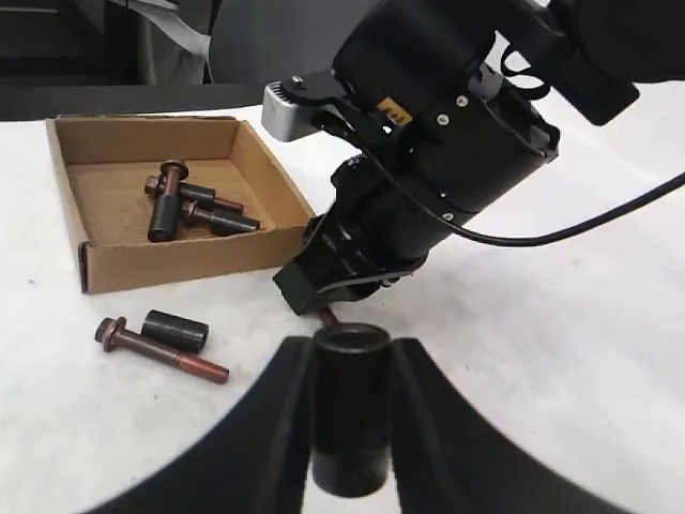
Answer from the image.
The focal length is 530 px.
- Distance from camera to the loose black sleeve at column 174, row 328 minus distance to the upright black sleeve at column 348, row 427: what is it?
- The loose black sleeve at column 174, row 328 sits 7.8 inches further back.
- Where along the depth axis is the loose bolt at column 161, row 350, counting from the camera?
- 11.5 inches from the camera.
- Along the viewing direction, how far away is pixel column 583, row 19?
- Maybe 8.3 inches.
- What distance separates pixel column 256, row 16 from the camera?
- It's about 43.4 inches away.
- Under 26 inches from the camera, pixel column 378, row 135?
- yes
- What's the distance to pixel column 536, row 451 from the camera position?
- 12.4 inches from the camera.
- depth of pixel column 141, row 214
- Looks like 15.6 inches.
